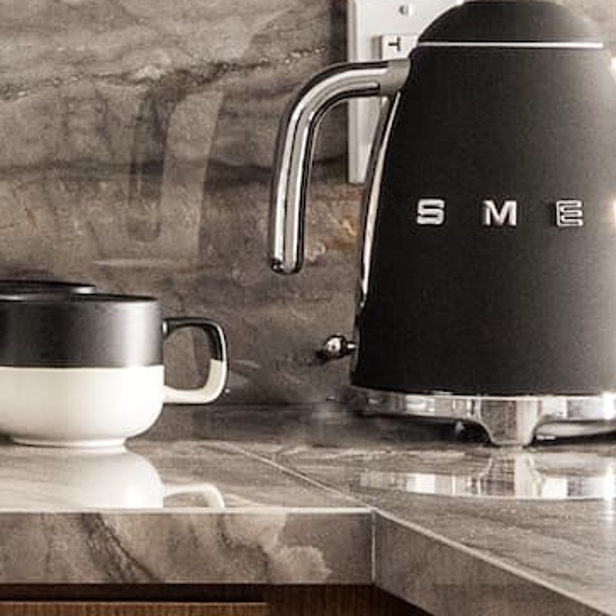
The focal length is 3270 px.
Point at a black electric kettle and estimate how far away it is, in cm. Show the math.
Position in the image: (496, 226)
Opposite edges: (452, 9), (540, 433)
Size in pixels = sqrt((540 - 452)^2 + (433 - 9)^2) = 433 px
Real size: about 24.2 cm
Distance = focal length * real size / size in pixels = 3270 * 24.2 / 433 = 182.8 cm
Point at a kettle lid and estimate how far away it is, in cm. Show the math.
Position in the image: (509, 24)
Opposite edges: (431, 24), (593, 28)
Size in pixels = sqrt((593 - 431)^2 + (28 - 24)^2) = 162 px
Real size: about 9.1 cm
Distance = focal length * real size / size in pixels = 3270 * 9.1 / 162 = 183.7 cm
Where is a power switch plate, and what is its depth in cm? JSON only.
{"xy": [384, 43], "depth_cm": 202.6}
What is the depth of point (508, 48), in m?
1.845
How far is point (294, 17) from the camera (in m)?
2.033
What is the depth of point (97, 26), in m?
2.023
